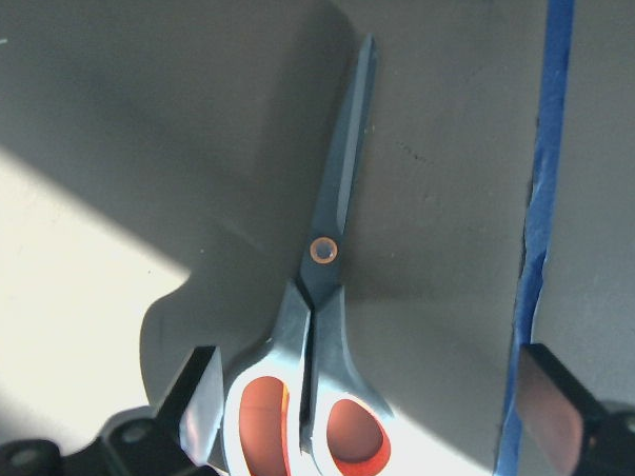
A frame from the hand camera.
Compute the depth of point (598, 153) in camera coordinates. ~0.188 m.
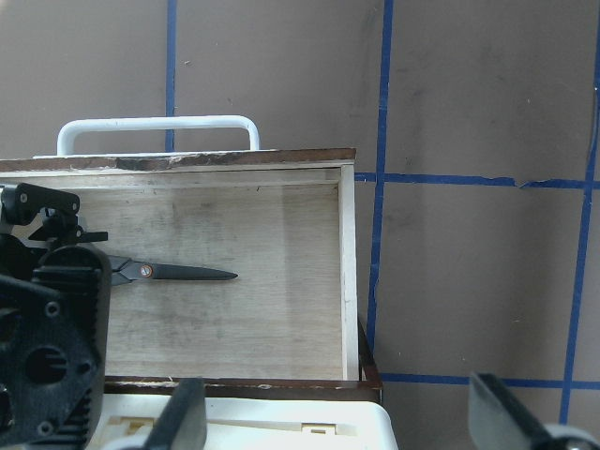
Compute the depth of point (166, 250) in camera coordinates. ~0.389 m.
